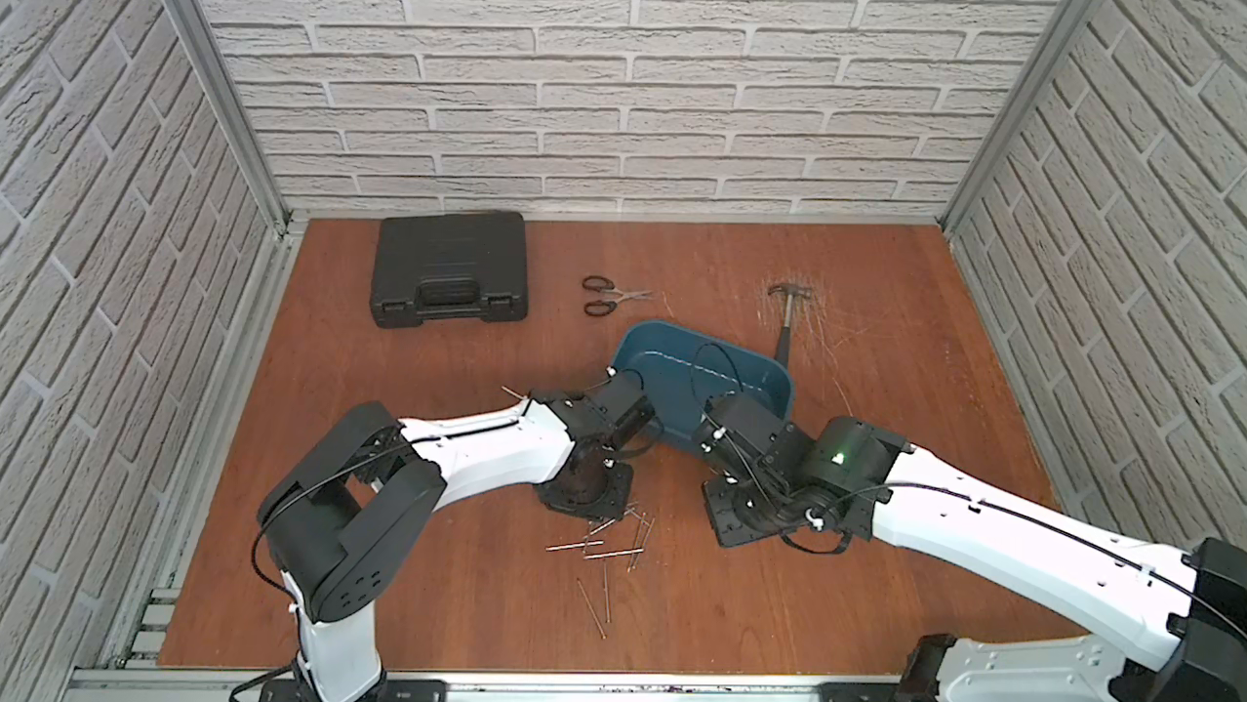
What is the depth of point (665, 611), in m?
0.831
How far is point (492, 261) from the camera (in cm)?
109.7
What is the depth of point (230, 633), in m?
0.816
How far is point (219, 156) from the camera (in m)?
1.085
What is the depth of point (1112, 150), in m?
0.899
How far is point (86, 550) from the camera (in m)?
0.794
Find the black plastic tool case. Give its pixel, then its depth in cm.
(429, 266), 110.5 cm
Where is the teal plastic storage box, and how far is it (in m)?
(680, 372), 1.041 m
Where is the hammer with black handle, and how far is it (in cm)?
(791, 293), 112.2 cm
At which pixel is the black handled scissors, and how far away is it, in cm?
(597, 307), 111.1 cm
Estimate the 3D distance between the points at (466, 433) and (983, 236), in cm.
102.3
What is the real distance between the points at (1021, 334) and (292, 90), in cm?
117.6
